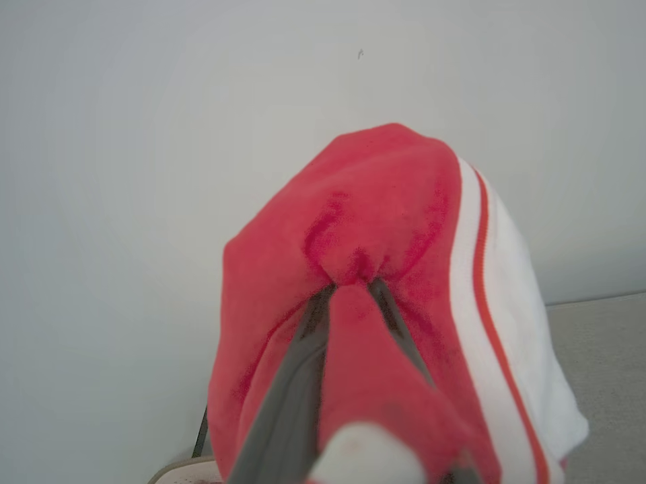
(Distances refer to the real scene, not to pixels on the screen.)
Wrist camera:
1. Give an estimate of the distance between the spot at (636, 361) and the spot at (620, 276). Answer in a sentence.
Taking depth into account, the spot at (636, 361) and the spot at (620, 276) are 219 millimeters apart.
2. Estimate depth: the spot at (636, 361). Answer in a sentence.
The range from the camera to the spot at (636, 361) is 332 millimeters.
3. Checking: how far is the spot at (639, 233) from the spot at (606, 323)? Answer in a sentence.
The distance from the spot at (639, 233) to the spot at (606, 323) is 165 millimeters.
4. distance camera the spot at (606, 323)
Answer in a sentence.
The spot at (606, 323) appears at a camera distance of 371 millimeters.
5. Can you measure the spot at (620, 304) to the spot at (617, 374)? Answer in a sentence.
Measured point to point, the spot at (620, 304) and the spot at (617, 374) are 100 millimeters apart.
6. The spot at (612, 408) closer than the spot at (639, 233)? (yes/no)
Yes.
